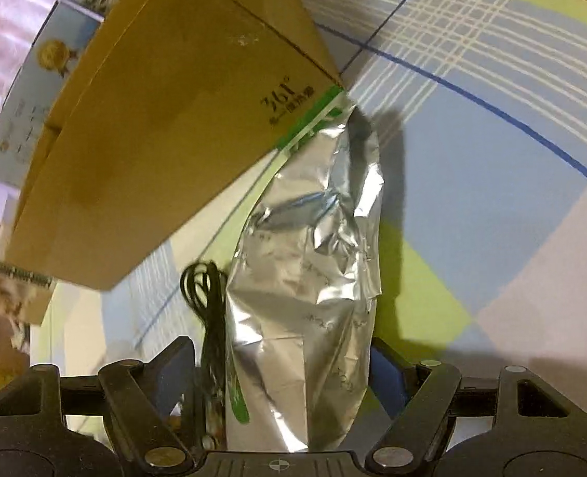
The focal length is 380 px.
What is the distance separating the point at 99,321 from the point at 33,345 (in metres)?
0.379

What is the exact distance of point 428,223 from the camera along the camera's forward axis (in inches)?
6.62

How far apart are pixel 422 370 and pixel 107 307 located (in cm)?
38.7

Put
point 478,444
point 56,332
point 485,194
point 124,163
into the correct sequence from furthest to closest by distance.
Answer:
point 56,332 > point 124,163 > point 485,194 > point 478,444

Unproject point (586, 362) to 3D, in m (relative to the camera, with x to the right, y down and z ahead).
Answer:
(0.102, 0.042, 0.102)

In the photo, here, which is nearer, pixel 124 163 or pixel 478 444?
pixel 478 444

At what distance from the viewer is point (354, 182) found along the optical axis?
0.146 metres

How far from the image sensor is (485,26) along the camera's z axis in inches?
6.79

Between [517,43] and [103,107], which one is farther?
[103,107]

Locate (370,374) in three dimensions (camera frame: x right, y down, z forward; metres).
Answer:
(0.026, 0.045, 0.123)

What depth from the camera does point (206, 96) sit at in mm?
218

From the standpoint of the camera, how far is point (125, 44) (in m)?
0.174

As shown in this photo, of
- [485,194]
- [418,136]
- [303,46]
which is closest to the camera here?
[485,194]

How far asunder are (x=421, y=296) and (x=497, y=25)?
0.153 meters

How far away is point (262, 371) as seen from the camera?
0.393 feet

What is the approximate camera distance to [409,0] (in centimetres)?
22.1

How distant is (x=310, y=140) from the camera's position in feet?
0.518

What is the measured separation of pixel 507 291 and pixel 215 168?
0.684ft

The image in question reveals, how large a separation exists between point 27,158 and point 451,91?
0.552 meters

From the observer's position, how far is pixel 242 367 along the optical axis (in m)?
0.123

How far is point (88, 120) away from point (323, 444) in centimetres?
21.8

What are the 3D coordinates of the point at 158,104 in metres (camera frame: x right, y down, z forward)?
(-0.080, -0.081, 0.213)

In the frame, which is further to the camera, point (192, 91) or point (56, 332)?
point (56, 332)
